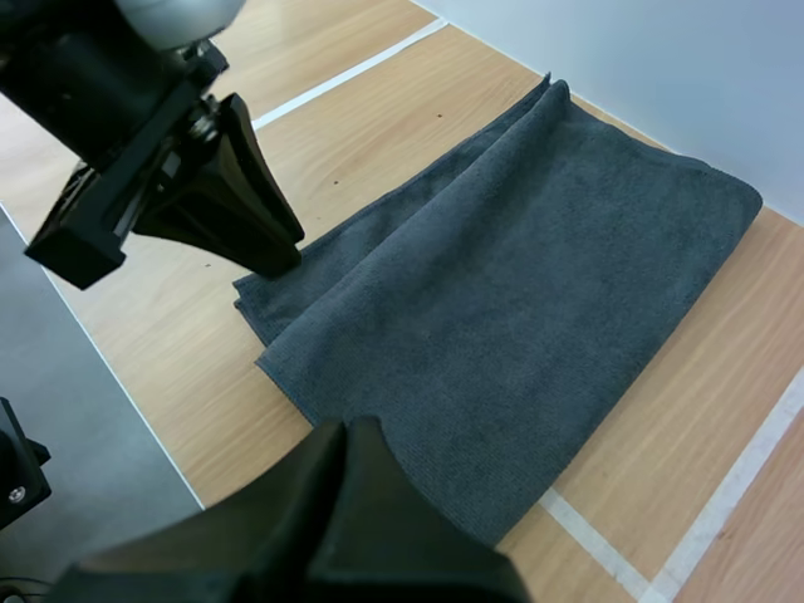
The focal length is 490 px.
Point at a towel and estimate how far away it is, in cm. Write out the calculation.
Location: (481, 313)
Endpoints: (389, 193), (630, 383)
Span in pixels = √((630 - 389)² + (383 - 193)²) = 307 px
Real span ≈ 21.7 cm
Distance = focal length · real span / span in pixels = 490 · 21.7 / 307 = 34.6 cm
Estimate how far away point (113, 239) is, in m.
0.151
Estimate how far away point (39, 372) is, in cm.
108.6
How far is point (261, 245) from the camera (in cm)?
23.0
